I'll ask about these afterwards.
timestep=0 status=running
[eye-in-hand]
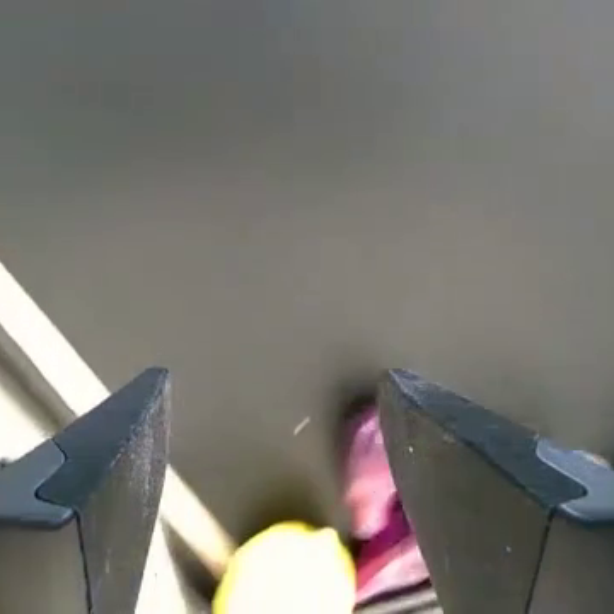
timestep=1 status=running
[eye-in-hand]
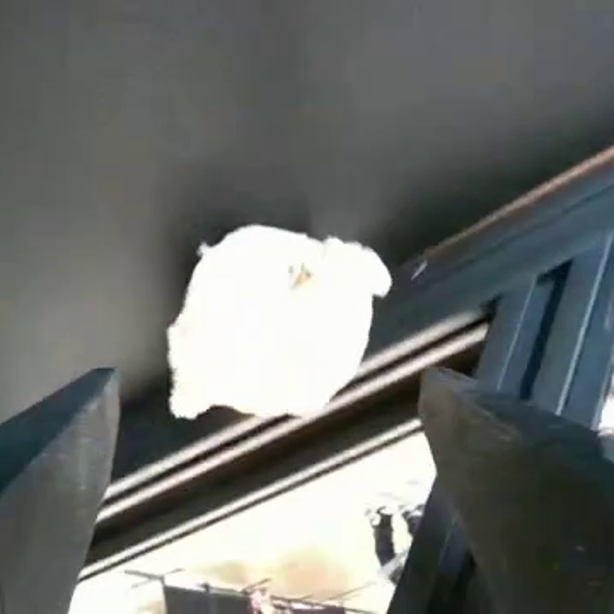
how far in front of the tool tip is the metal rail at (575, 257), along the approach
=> Estimated 42 mm.
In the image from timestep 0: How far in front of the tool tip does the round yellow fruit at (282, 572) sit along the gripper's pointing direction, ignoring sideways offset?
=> Something like 78 mm.
